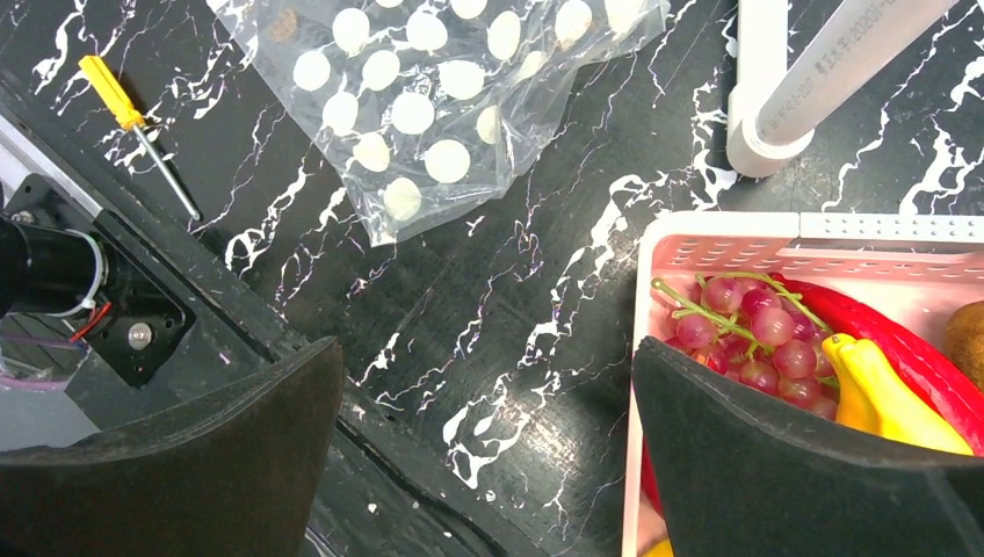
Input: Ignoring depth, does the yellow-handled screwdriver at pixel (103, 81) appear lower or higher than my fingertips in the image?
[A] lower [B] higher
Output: [B] higher
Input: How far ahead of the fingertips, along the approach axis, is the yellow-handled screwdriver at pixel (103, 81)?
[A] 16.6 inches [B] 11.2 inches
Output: [B] 11.2 inches
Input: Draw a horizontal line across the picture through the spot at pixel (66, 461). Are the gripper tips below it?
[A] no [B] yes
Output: [A] no
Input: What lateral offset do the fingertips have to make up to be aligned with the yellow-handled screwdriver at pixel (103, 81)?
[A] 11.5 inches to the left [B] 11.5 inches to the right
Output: [A] 11.5 inches to the left
